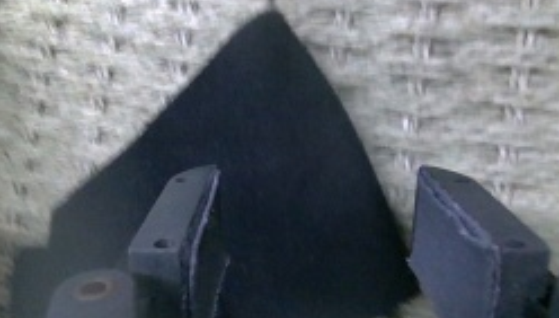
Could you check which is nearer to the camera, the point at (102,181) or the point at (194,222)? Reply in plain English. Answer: The point at (194,222) is closer.
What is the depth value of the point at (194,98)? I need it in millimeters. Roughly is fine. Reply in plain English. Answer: About 155 millimetres from the camera.
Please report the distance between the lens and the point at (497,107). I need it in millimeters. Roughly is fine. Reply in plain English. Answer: It's 134 millimetres away.
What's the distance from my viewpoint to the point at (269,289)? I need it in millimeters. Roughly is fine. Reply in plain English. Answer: Approximately 142 millimetres.
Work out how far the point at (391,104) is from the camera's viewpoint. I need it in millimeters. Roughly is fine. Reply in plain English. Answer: About 141 millimetres from the camera.
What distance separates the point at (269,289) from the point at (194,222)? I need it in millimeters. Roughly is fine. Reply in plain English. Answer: Somewhere around 68 millimetres.
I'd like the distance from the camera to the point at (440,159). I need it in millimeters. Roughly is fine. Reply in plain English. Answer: Roughly 136 millimetres.
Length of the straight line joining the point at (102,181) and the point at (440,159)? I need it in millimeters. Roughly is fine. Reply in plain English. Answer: I'd say 106 millimetres.
